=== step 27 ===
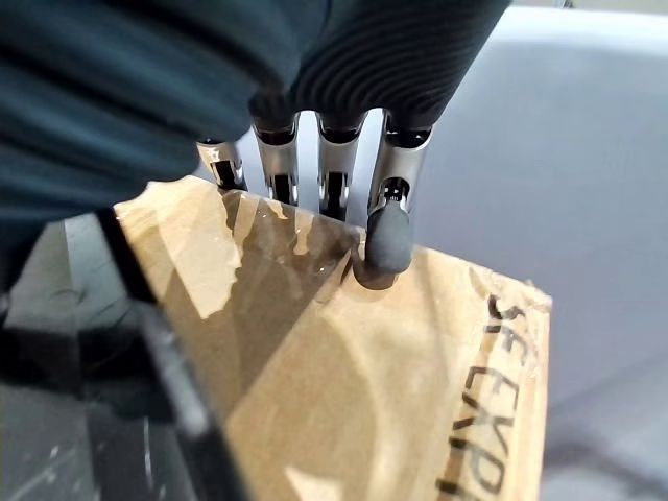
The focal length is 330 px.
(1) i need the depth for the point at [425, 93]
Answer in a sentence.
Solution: It's about 79 mm away.
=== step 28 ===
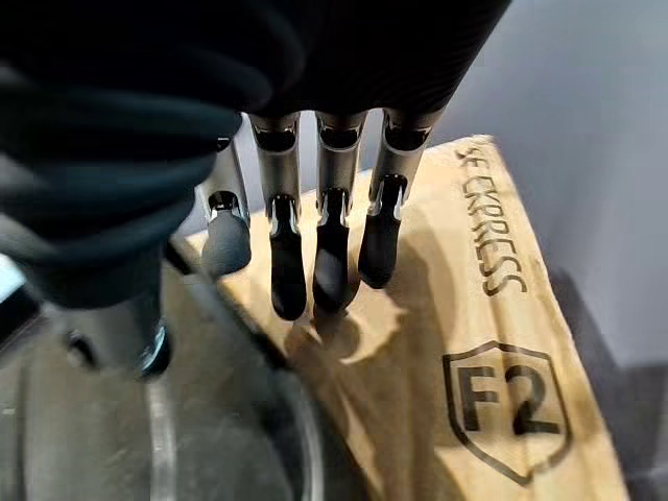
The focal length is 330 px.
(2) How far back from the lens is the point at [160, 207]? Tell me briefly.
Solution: Looks like 60 mm.
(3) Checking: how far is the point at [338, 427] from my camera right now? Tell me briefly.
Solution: 112 mm from the camera.
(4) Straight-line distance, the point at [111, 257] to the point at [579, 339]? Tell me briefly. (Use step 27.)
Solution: Close to 193 mm.
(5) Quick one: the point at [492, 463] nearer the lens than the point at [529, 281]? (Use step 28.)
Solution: yes
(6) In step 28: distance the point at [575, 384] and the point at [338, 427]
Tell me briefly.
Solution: 78 mm or so.
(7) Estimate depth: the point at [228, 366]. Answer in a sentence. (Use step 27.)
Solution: That's 98 mm.
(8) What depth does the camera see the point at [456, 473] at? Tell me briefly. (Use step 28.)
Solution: Approximately 107 mm.
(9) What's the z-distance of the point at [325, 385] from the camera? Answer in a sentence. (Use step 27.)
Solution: The depth is 95 mm.
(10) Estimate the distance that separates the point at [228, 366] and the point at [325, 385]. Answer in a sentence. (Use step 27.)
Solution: It's about 29 mm.
